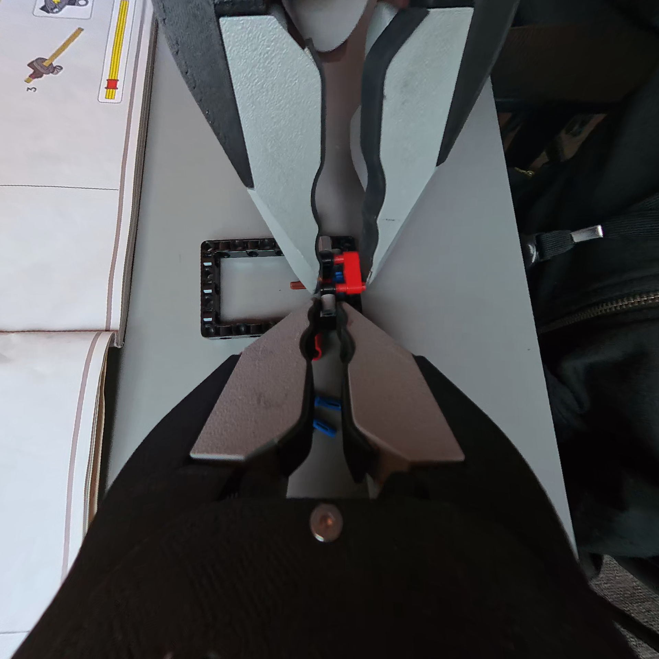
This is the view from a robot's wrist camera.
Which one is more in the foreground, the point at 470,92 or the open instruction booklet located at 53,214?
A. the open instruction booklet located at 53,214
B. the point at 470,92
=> B
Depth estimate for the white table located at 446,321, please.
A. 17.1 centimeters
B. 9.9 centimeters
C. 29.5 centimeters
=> A
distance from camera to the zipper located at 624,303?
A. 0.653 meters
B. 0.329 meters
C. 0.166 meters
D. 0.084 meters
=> C
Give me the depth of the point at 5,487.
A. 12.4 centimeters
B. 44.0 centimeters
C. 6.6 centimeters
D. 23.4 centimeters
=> A
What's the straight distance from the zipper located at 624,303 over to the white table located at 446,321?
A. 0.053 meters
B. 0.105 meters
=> B
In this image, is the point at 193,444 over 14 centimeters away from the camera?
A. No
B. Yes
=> A
